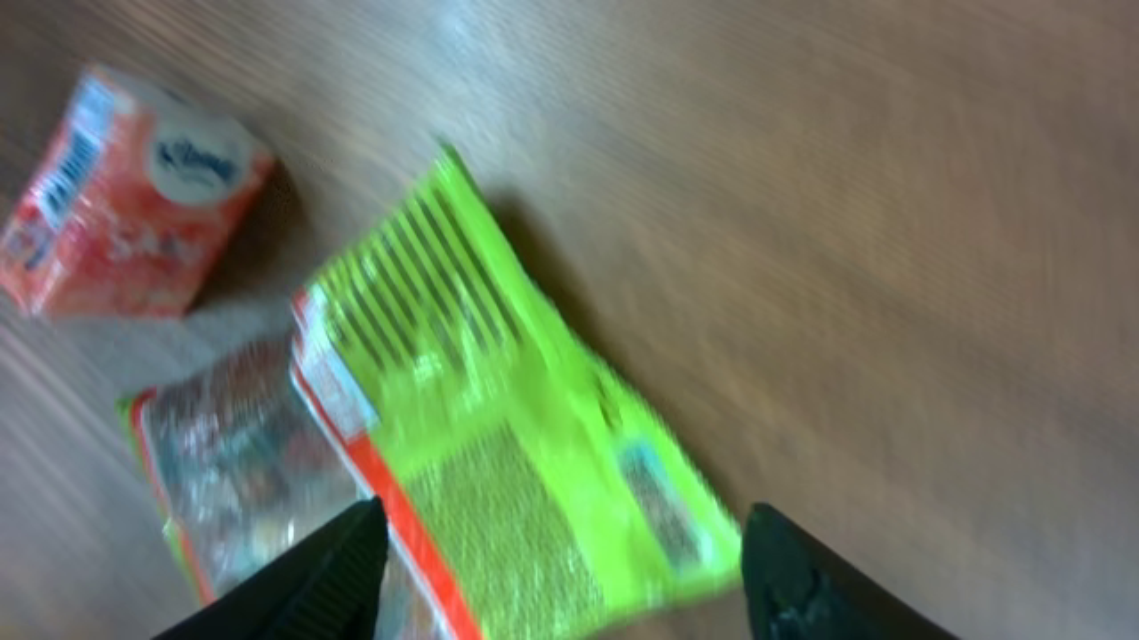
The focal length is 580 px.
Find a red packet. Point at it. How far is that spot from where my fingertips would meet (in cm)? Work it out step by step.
Where the fingertips would meet: pixel (562, 530), depth ≈ 9.5 cm
Red packet: pixel (152, 171), depth ≈ 16.9 cm
Ahead = object depth - fingertip depth = 16.9 - 9.5 = 7.4 cm
Right of the fingertips ≈ -12.1 cm
Down from the fingertips ≈ -7.8 cm
Total distance = √(ahead² + right² + down²) = √(7.4² + (-12.1)² + (-7.8)²) = 16.2 cm
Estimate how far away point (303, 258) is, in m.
0.204
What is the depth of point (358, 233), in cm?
19.8
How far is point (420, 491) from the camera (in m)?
0.173
